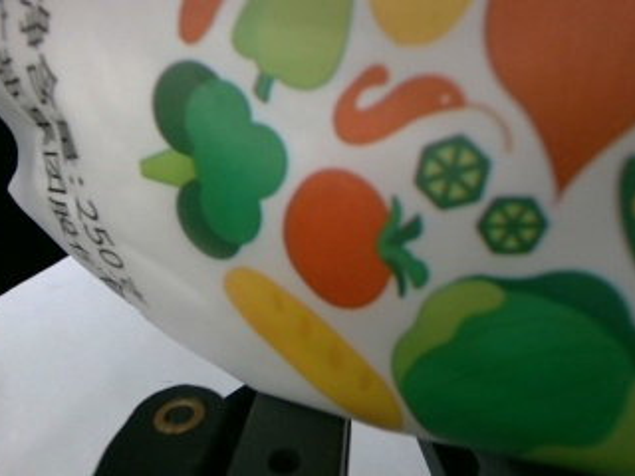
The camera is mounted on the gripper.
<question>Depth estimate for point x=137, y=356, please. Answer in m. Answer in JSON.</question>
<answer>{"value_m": 0.239}</answer>
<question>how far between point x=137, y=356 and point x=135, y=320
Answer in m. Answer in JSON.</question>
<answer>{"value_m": 0.030}</answer>
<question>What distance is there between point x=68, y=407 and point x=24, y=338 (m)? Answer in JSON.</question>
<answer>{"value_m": 0.085}</answer>
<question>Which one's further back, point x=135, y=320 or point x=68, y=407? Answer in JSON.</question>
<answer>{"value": "point x=135, y=320"}</answer>
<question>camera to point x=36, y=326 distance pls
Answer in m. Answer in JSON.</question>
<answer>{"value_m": 0.287}</answer>
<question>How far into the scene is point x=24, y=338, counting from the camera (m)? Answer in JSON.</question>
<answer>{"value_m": 0.281}</answer>
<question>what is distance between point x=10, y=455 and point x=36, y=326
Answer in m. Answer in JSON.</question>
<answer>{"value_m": 0.096}</answer>
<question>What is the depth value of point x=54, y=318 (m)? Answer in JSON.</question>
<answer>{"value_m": 0.288}</answer>
